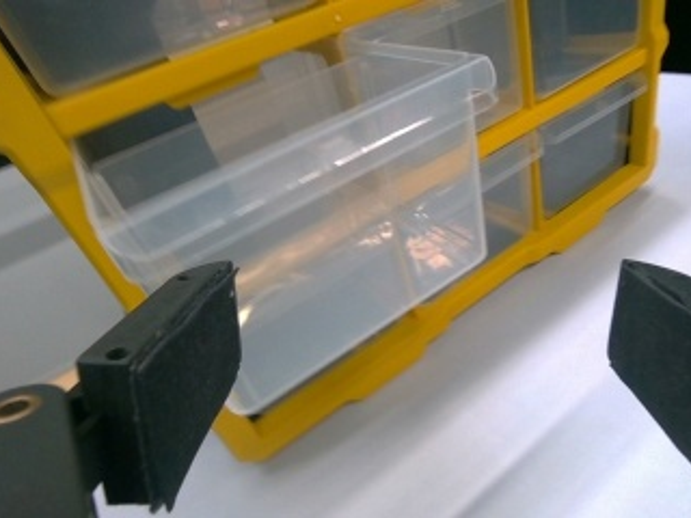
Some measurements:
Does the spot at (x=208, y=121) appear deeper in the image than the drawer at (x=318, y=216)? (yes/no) Yes.
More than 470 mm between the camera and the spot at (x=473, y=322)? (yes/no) No.
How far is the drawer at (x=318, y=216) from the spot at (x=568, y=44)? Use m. 0.245 m.
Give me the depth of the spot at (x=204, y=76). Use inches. 7.5 in.
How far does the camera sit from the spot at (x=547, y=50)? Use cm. 28.4 cm.
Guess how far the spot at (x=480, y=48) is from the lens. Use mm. 261 mm.
